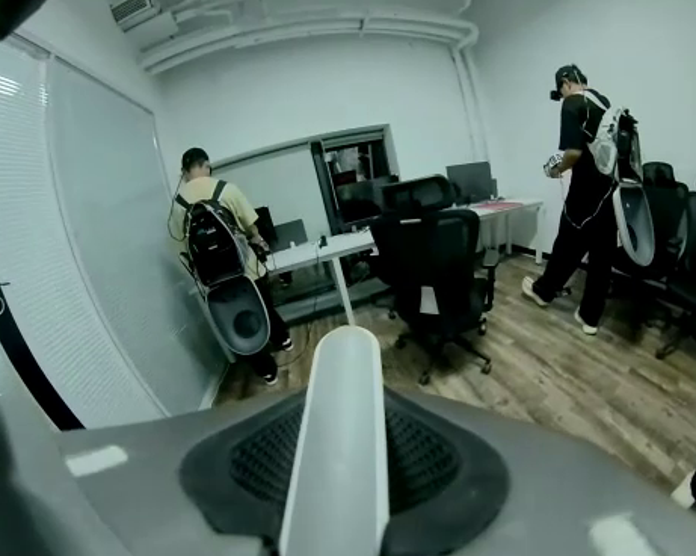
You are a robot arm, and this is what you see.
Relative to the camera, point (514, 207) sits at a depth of 1.96 m.
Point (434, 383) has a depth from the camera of 1.28 m.
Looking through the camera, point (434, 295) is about 1.11 m away.
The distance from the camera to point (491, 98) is 2.10 m.
